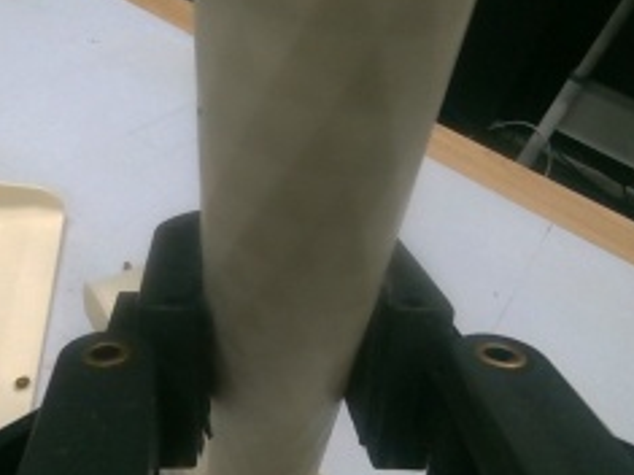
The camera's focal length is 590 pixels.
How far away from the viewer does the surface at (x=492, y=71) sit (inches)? 69.4 inches.
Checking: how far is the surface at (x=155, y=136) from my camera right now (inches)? 14.5 inches.
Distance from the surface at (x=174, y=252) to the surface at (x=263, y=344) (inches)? 0.9 inches.
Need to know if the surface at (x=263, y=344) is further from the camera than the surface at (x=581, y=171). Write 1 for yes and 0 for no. 0
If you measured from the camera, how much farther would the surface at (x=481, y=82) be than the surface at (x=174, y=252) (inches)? 67.4 inches.
